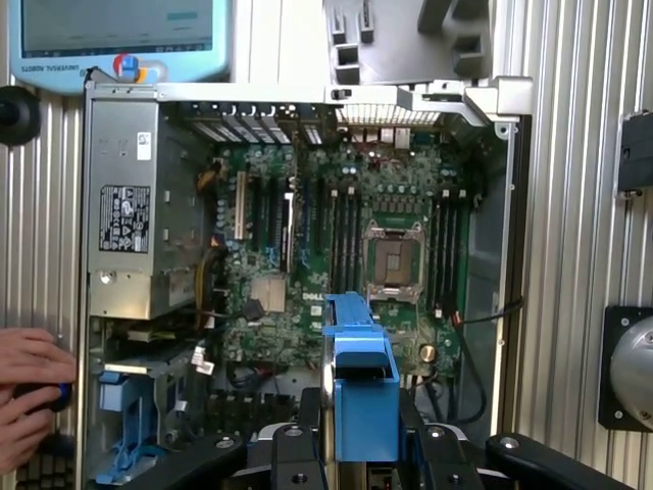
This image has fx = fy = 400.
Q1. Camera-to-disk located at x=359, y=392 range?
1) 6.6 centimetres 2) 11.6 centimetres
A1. 2) 11.6 centimetres

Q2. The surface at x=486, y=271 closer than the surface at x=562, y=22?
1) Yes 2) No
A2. 1) Yes

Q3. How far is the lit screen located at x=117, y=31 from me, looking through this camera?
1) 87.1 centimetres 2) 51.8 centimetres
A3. 2) 51.8 centimetres

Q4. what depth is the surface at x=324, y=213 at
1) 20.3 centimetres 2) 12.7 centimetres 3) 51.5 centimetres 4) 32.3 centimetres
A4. 3) 51.5 centimetres

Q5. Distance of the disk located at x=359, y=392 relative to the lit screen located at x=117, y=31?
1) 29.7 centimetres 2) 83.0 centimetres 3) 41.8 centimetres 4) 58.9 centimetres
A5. 4) 58.9 centimetres

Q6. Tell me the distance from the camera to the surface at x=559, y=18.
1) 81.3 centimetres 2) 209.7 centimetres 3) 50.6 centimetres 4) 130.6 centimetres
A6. 3) 50.6 centimetres

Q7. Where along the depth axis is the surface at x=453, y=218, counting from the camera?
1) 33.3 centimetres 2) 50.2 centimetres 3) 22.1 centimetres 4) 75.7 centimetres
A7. 2) 50.2 centimetres

